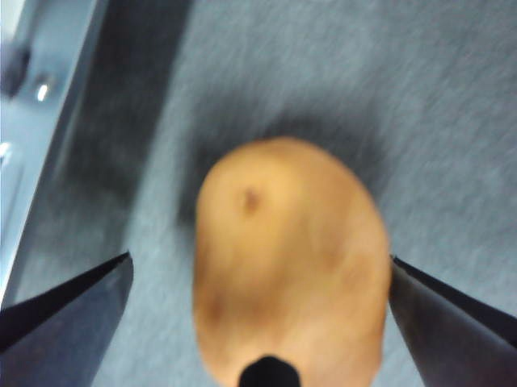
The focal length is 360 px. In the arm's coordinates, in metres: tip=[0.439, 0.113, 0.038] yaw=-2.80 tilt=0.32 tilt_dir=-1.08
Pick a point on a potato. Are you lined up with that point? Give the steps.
Potato: pixel (293, 272)
Where the gripper would land: (264, 262)
Gap right in the image ≈ 0.009 m
Gap up in the image ≈ 0.007 m (as if seen from straight overhead; perspective puts the point's pixel below the landing spot)
Image right, in the arm's axes = (cos(yaw), sin(yaw)) = (cos(-2.80), sin(-2.80)) = (-0.942, -0.335)
Image up, in the arm's axes = (-sin(yaw), cos(yaw)) = (0.335, -0.942)
Move = gap right · image right + gap up · image up = 0.009 · (-0.942, -0.335) + 0.007 · (0.335, -0.942) = (-0.006, -0.010) m
Goal = tip + move = (0.439, 0.113) + (-0.006, -0.010) = (0.433, 0.103) m
Distance to move = √((-0.006)² + (-0.010)²) = 0.012 m
Lined up (within 0.02 m)? 0.012 < 0.02, so yes
